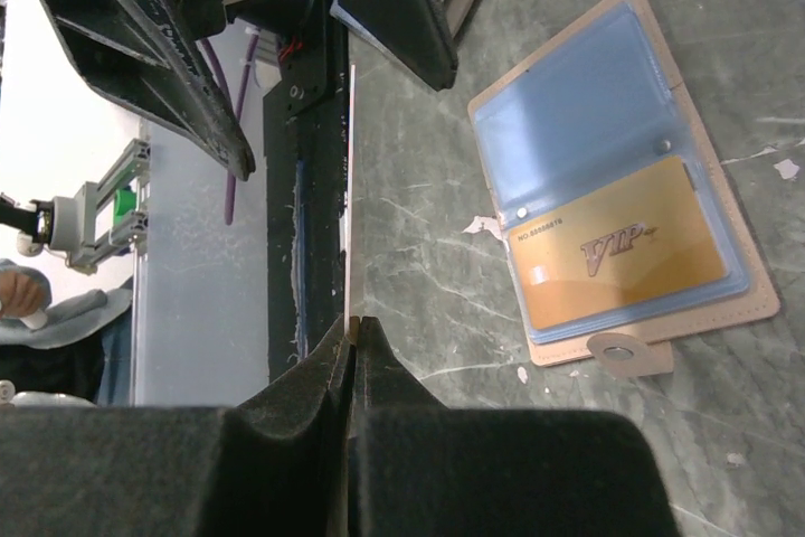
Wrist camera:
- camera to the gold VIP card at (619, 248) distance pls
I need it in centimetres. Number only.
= 21.8
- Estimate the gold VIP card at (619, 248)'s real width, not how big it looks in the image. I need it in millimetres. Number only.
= 56
